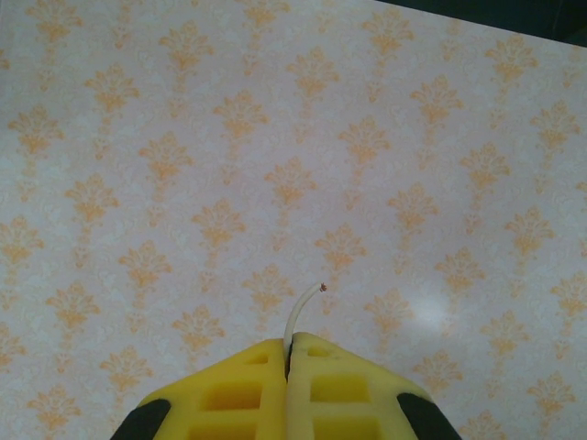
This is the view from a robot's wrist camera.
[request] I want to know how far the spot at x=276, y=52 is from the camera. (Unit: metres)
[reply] approximately 0.398 metres
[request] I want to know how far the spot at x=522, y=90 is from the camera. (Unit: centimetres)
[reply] approximately 40.8 centimetres
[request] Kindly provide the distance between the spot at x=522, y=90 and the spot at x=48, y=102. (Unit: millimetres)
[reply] approximately 531 millimetres
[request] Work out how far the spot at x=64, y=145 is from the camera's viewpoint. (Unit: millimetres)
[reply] approximately 396 millimetres
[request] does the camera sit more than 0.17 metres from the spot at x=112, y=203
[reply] yes
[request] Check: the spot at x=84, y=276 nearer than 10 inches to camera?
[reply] no
